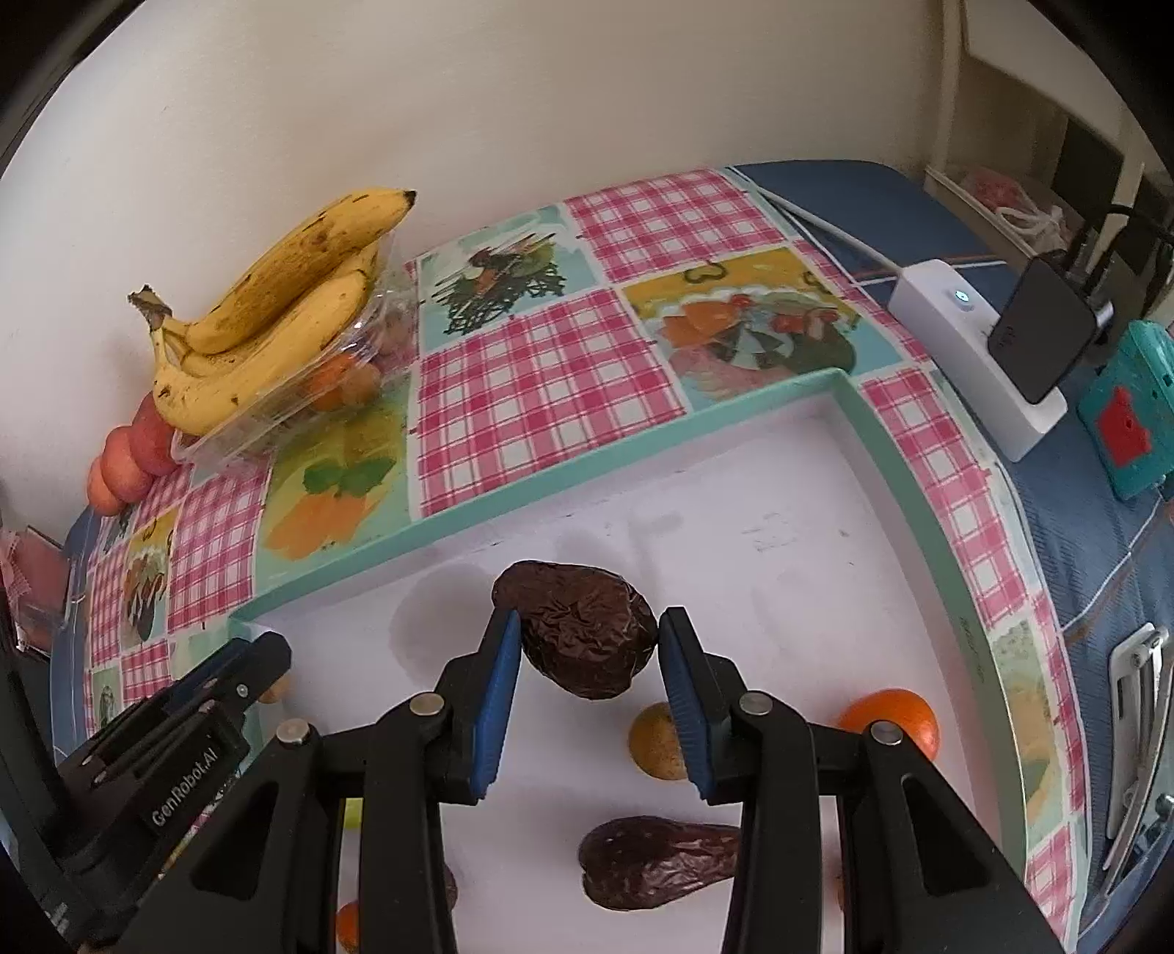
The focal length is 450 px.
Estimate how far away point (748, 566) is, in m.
0.152
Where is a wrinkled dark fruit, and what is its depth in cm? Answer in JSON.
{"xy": [588, 630], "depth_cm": 11.2}
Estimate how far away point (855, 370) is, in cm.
17.1
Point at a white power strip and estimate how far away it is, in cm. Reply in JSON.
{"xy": [935, 303], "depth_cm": 15.9}
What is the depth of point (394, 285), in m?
0.212
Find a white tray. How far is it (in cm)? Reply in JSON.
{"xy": [768, 525], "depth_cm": 15.6}
